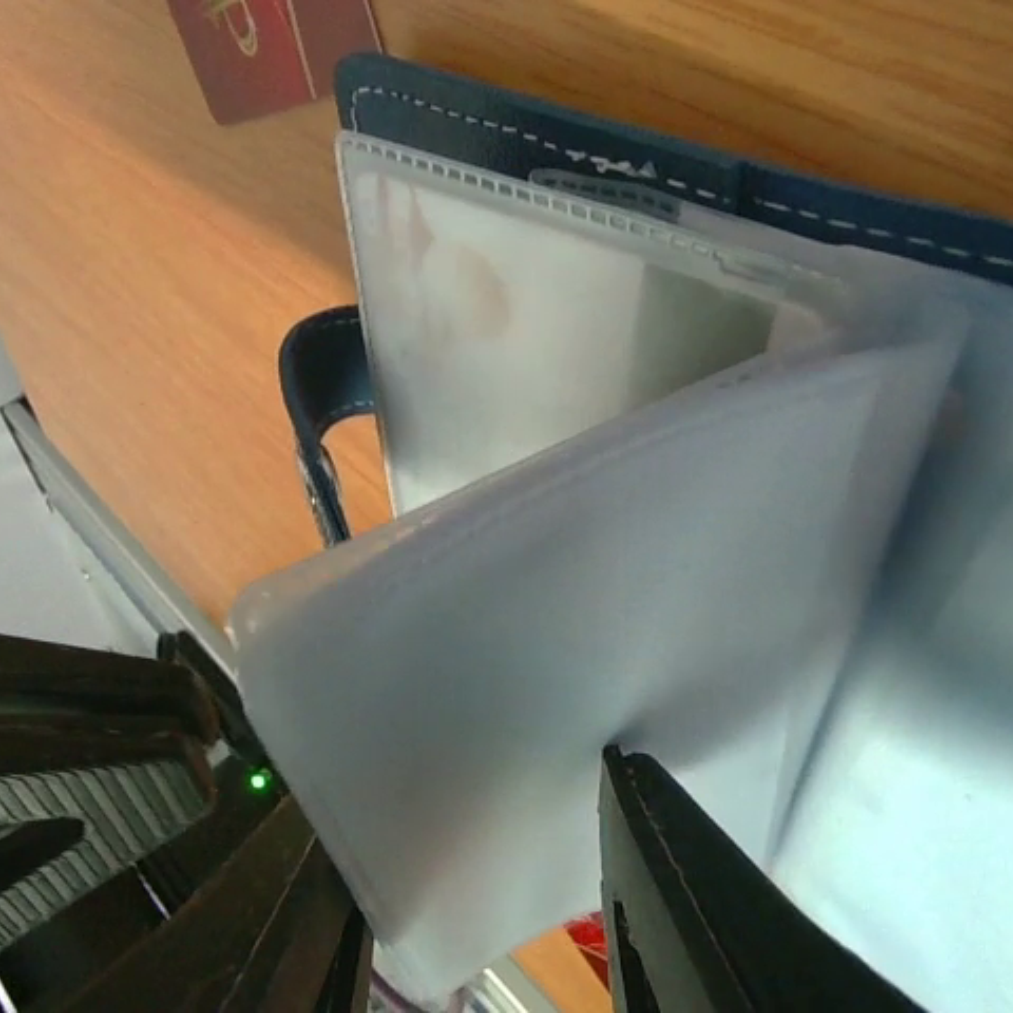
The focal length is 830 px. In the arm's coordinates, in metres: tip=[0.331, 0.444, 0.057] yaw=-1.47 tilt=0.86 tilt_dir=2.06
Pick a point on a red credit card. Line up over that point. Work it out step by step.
Red credit card: at (262, 53)
Going straight down, the gripper lands at: (488, 794)
Gap right in the picture ≈ -0.092 m
Gap up in the picture ≈ 0.055 m
Picture right, in the arm's axes = (cos(yaw), sin(yaw)) = (cos(-1.47), sin(-1.47)) = (0.101, -0.995)
Picture up, in the arm's axes = (-sin(yaw), cos(yaw)) = (0.995, 0.101)
Move = gap right · picture right + gap up · picture up = -0.092 · (0.101, -0.995) + 0.055 · (0.995, 0.101) = (0.045, 0.097) m
New position = tip + move = (0.331, 0.444) + (0.045, 0.097) = (0.376, 0.541) m
Length of the move = √(0.045² + 0.097²) = 0.107 m
Lined up already (within 0.02 m)? 0.107 ≥ 0.02, so no
